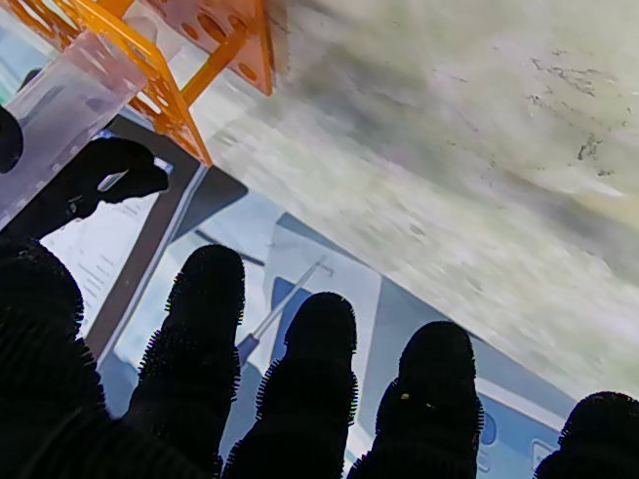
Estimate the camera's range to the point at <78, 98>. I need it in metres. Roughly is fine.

The depth is 0.19 m.

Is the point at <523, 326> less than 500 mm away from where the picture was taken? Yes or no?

Yes.

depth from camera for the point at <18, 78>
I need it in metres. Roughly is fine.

Maybe 0.88 m.

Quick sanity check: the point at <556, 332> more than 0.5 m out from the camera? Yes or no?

No.

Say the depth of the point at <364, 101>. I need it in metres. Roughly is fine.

It's about 0.22 m away.

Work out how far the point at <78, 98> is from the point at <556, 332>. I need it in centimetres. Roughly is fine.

26 cm

